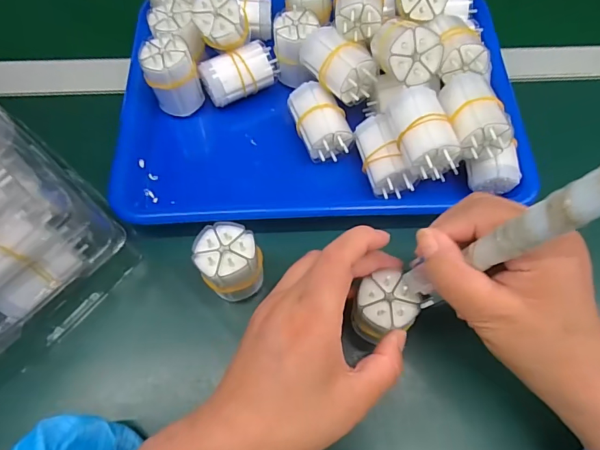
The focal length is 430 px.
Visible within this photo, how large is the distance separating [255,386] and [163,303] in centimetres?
13.2

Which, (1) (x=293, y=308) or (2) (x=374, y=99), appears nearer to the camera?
(1) (x=293, y=308)

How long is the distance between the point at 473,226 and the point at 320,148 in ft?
0.505

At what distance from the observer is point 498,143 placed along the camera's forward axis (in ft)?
0.980

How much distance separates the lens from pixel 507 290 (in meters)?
0.212

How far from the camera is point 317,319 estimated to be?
215 mm

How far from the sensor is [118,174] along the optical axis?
0.339m

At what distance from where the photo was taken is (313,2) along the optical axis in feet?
1.215

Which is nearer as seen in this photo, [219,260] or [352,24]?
[219,260]

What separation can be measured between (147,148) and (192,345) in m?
0.169

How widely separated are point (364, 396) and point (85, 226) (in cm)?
24.6

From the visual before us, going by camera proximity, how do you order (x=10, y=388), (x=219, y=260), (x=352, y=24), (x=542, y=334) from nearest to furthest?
1. (x=542, y=334)
2. (x=219, y=260)
3. (x=10, y=388)
4. (x=352, y=24)

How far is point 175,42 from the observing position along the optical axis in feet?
1.129

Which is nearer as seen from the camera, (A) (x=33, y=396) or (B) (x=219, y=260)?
(B) (x=219, y=260)

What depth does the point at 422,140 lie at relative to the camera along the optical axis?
289mm

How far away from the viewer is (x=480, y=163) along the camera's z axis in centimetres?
32.5

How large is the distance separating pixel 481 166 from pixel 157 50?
0.268 m

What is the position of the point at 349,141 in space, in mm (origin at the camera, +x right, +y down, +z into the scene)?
(41, -69, 351)

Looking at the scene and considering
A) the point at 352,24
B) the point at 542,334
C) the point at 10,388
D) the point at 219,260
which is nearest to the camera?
the point at 542,334

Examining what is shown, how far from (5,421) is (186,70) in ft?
0.936

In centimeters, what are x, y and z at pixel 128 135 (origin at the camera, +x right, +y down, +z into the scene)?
(-13.8, -7.2, 35.5)

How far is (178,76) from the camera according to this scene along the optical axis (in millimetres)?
347

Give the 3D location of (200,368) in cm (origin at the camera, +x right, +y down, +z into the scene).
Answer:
(-6.9, 10.1, 30.3)
